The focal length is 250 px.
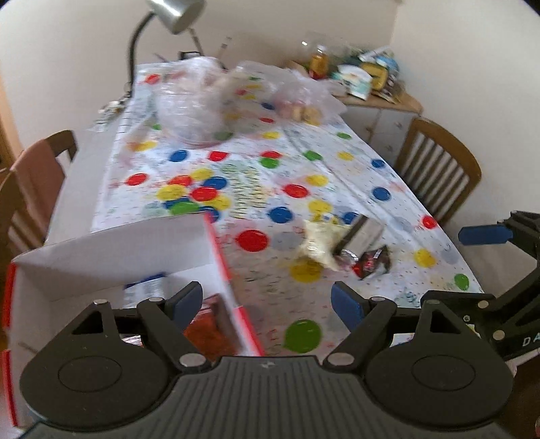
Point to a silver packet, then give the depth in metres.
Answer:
[366, 232], 0.411 metres

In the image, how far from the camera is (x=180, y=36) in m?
0.717

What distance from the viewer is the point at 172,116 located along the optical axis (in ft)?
1.605

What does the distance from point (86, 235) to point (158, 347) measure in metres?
0.243

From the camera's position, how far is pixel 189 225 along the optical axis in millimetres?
288

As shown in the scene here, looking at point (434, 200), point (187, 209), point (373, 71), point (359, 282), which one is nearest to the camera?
point (359, 282)

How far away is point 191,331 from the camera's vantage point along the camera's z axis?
23.8 centimetres

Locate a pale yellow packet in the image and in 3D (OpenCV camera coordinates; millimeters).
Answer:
(319, 244), at (72, 27, 345)

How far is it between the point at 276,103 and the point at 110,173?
0.507m

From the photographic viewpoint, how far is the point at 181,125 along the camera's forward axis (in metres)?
0.506

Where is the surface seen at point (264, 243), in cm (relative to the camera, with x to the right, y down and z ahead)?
(-0.5, 2.9, 39.7)

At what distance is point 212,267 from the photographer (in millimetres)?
355

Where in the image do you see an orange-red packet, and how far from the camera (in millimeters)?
(206, 329), 244 millimeters

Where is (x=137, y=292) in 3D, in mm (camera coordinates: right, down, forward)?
(-166, 86, 285)

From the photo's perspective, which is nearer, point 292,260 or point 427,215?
point 292,260

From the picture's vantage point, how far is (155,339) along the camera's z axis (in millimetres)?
69

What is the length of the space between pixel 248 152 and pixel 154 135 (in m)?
0.258

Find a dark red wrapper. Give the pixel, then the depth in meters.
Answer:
[371, 265], 0.356 meters

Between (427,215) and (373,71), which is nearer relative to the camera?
(427,215)

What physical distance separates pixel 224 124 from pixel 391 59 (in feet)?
3.466

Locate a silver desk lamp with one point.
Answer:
(176, 13)

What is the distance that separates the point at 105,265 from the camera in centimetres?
27.5
